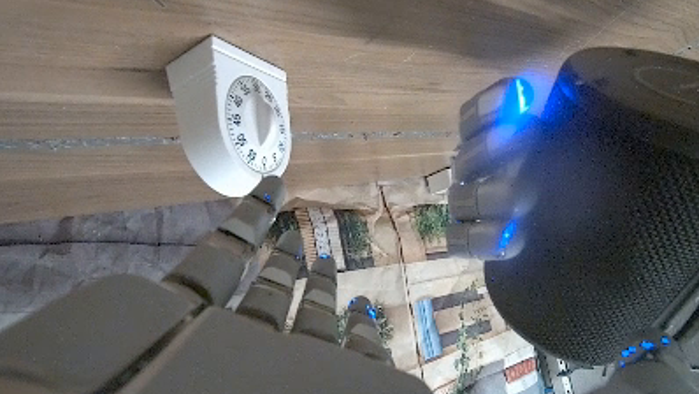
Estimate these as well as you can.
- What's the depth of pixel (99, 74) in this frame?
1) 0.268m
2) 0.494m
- 1) 0.268m
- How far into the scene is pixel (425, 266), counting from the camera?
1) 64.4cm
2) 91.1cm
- 2) 91.1cm
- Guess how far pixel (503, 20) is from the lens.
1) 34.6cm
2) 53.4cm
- 1) 34.6cm
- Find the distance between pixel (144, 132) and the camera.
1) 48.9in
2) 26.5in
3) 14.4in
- 3) 14.4in
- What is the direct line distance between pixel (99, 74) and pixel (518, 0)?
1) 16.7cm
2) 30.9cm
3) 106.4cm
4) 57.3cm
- 2) 30.9cm
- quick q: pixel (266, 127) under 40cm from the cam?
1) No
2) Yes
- 2) Yes
